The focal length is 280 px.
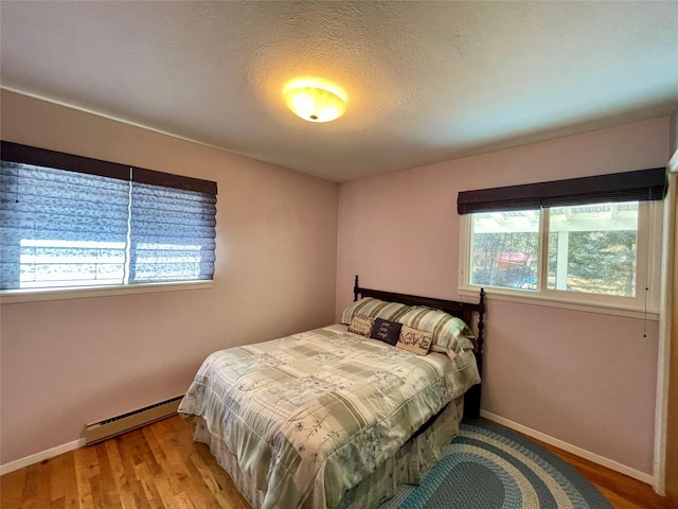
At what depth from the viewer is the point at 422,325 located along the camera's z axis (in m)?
2.57

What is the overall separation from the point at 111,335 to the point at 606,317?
12.2 feet

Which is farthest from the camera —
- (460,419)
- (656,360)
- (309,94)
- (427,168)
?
(427,168)

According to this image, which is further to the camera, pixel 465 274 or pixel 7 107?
pixel 465 274

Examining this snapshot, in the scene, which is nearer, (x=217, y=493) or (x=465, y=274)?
(x=217, y=493)

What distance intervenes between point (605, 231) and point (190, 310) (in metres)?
3.44

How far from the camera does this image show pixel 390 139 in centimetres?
238

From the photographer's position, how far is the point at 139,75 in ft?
5.22

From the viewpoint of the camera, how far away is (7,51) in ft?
4.67

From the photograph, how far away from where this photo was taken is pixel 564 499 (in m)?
1.72

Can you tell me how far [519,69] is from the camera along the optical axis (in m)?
1.44

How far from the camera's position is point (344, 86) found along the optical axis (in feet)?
5.30

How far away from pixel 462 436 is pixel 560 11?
2.69 m

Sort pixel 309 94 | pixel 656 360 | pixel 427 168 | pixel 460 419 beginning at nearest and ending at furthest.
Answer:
pixel 309 94
pixel 656 360
pixel 460 419
pixel 427 168

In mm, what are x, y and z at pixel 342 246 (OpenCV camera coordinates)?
(51, -110, 3928)

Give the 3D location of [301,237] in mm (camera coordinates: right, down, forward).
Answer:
(-467, -217, 3520)

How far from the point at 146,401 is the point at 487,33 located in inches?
132

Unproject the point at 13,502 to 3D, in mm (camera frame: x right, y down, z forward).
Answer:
(-1850, 1404, 1608)

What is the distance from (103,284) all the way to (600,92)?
3554 millimetres

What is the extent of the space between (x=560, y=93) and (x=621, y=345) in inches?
68.8

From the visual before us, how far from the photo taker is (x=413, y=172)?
10.3 feet

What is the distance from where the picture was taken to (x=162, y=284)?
2.44 meters

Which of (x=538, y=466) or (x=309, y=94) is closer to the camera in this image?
(x=309, y=94)
